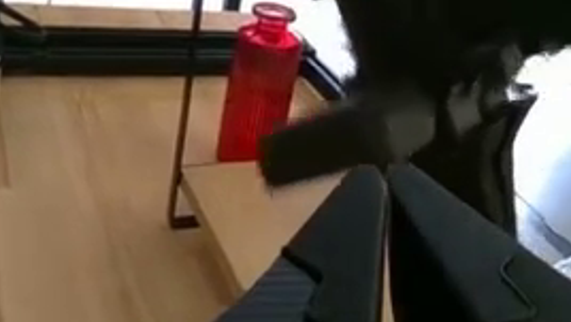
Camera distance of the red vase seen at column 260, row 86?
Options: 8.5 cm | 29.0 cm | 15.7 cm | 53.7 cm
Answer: 53.7 cm
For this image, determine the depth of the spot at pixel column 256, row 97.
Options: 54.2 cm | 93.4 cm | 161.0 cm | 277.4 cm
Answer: 54.2 cm
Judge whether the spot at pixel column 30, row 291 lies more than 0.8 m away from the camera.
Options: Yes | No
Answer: No
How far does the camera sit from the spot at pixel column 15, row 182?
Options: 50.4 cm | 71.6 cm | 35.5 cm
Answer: 50.4 cm
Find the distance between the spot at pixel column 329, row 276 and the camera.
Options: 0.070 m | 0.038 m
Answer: 0.070 m
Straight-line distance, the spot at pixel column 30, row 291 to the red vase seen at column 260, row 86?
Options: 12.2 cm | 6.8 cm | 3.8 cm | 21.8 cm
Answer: 21.8 cm
